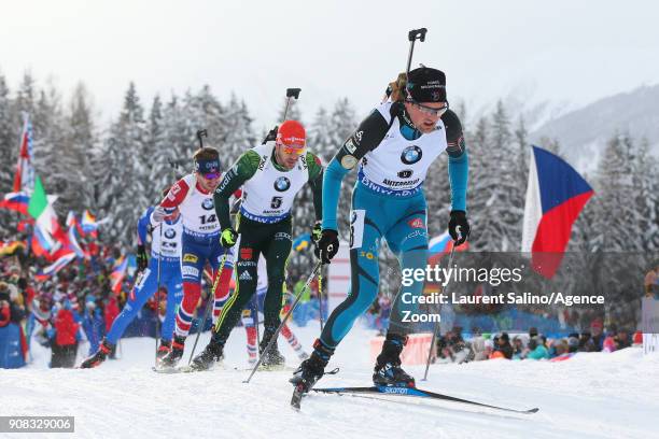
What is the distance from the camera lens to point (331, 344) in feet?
17.2

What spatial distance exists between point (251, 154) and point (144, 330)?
13.3 meters

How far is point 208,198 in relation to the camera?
8.77m

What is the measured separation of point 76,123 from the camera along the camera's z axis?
6488 centimetres

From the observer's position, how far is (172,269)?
9.59m

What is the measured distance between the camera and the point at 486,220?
45.0 meters

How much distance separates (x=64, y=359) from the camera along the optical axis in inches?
582

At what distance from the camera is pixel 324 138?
42.2m

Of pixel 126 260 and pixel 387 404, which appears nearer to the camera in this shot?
pixel 387 404

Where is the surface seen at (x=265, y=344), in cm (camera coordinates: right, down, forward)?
(-60, 117, 778)

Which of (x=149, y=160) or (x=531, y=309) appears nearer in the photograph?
(x=531, y=309)

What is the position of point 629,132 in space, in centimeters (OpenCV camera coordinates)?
(1909, -552, 5309)

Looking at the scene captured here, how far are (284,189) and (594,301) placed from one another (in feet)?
20.3

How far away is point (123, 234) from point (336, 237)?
137ft

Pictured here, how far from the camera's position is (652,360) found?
26.6 feet

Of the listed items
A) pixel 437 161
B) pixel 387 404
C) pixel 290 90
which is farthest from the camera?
pixel 437 161

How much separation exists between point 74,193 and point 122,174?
5.22 metres

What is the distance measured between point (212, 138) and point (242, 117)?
279 cm

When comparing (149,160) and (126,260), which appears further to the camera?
(149,160)

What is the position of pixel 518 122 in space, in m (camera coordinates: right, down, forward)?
(13.49, -6.96, 59.53)

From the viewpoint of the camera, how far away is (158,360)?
884 centimetres

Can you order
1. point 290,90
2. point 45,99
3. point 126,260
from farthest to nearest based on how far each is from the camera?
point 45,99 → point 126,260 → point 290,90

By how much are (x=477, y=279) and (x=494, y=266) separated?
2.37ft
